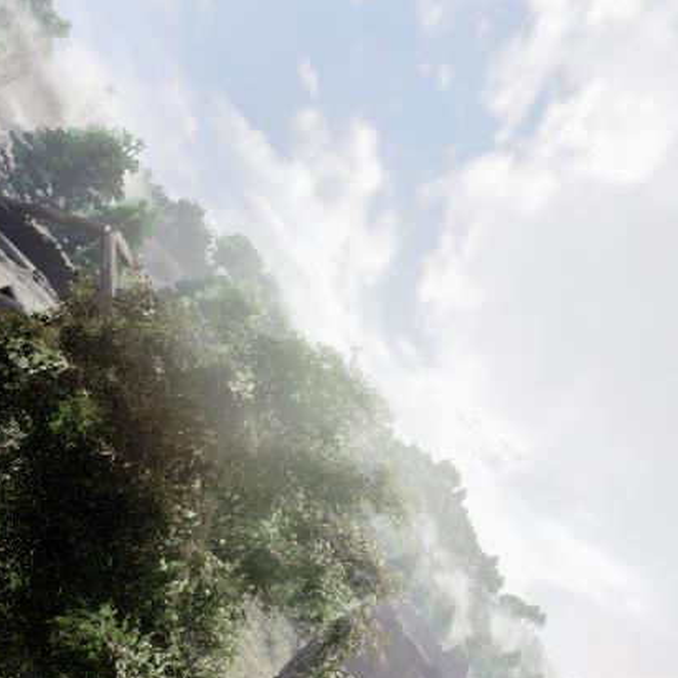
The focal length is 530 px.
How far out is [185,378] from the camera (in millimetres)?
9822

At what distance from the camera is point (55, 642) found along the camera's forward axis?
519cm

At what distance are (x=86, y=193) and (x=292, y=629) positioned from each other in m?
33.1

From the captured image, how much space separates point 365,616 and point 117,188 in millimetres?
37709

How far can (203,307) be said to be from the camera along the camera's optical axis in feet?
134

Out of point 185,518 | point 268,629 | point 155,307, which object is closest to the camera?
point 185,518

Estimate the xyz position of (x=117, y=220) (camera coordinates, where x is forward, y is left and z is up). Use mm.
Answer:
(30675, 11628, 6138)

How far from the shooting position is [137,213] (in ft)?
103

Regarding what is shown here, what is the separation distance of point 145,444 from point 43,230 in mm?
52316

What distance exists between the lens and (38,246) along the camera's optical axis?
2347 cm

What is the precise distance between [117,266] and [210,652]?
24494 millimetres

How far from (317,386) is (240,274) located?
34.8 m

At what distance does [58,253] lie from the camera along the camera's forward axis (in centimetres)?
2336

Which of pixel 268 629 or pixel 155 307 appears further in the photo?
pixel 268 629

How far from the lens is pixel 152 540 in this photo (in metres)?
6.45

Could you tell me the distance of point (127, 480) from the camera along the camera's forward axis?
6802 millimetres

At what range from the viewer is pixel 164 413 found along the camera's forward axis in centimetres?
940

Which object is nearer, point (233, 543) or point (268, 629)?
point (233, 543)

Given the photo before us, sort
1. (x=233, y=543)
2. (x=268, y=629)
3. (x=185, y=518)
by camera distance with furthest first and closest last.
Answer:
(x=268, y=629)
(x=233, y=543)
(x=185, y=518)

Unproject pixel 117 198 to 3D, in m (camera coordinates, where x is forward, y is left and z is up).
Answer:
(39.04, 14.74, 9.24)

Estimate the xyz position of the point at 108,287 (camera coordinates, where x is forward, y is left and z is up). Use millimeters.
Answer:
(19943, 7978, 1647)

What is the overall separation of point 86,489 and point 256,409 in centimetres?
247
